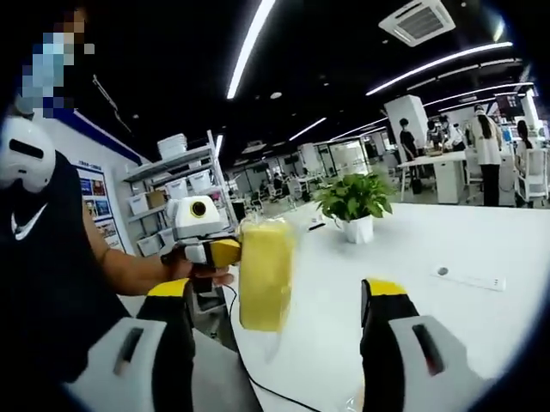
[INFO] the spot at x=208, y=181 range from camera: 7 ft
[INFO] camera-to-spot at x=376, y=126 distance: 16 ft
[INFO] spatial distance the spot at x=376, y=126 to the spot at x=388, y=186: 18 ft
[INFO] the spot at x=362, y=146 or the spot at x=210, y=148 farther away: the spot at x=362, y=146
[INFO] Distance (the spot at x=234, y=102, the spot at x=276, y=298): 12 ft
